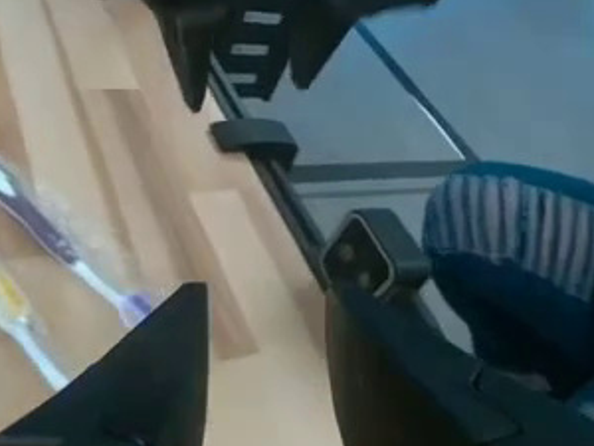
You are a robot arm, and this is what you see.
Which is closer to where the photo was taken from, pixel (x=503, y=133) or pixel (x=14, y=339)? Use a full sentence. For pixel (x=503, y=133) versus pixel (x=14, y=339), closer to the camera is pixel (x=14, y=339).
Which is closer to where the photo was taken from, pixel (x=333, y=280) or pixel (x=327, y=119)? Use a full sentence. For pixel (x=333, y=280) versus pixel (x=327, y=119), closer to the camera is pixel (x=333, y=280).
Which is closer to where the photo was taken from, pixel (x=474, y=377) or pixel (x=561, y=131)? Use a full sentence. For pixel (x=474, y=377) versus pixel (x=561, y=131), closer to the camera is pixel (x=474, y=377).
